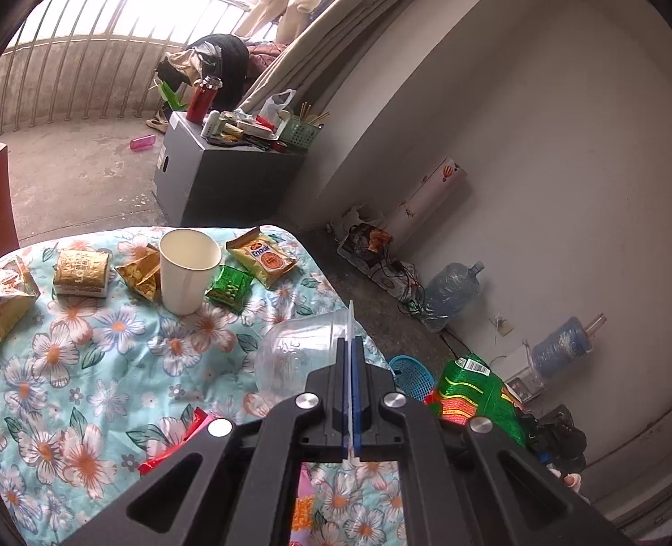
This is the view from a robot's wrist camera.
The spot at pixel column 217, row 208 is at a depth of 1.05 m.
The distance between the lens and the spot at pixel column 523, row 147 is 1.26 m.
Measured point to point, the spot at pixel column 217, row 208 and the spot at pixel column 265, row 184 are 0.25 m apart.
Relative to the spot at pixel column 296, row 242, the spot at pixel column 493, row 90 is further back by 0.68 m.
